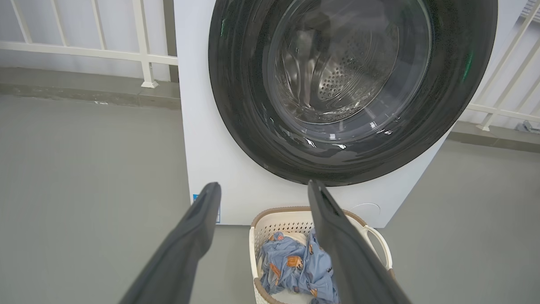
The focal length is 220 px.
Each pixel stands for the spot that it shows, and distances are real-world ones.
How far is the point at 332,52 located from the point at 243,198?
0.381m

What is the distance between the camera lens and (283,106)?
44.6 centimetres

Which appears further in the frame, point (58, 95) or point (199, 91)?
point (58, 95)

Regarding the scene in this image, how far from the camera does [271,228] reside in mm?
542

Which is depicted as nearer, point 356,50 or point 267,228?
point 356,50

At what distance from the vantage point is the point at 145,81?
114.8 cm

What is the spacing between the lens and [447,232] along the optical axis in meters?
0.746

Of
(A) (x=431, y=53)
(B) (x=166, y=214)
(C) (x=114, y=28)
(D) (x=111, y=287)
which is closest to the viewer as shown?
(A) (x=431, y=53)

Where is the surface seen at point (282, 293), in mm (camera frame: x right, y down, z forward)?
(26, 306, 482)

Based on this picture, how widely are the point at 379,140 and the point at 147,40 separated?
1.136m

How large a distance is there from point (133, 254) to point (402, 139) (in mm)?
659

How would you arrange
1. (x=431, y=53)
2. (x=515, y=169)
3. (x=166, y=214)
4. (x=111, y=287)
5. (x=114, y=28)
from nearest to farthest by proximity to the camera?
(x=431, y=53) < (x=111, y=287) < (x=166, y=214) < (x=114, y=28) < (x=515, y=169)

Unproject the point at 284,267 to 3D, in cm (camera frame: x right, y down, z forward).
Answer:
(3.0, 24.8, 47.9)

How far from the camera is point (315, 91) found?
18.24 inches

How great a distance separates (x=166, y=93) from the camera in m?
1.128

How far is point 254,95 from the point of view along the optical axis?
39.4 centimetres

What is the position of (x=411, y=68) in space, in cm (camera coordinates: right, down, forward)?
(27.0, -15.9, 41.8)

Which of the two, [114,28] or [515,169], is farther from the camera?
[515,169]

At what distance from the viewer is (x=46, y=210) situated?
0.573m

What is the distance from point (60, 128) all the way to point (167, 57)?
553mm

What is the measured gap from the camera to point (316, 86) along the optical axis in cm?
45.7

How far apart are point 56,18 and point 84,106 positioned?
15.68 inches

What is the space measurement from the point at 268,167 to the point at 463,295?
0.629 m
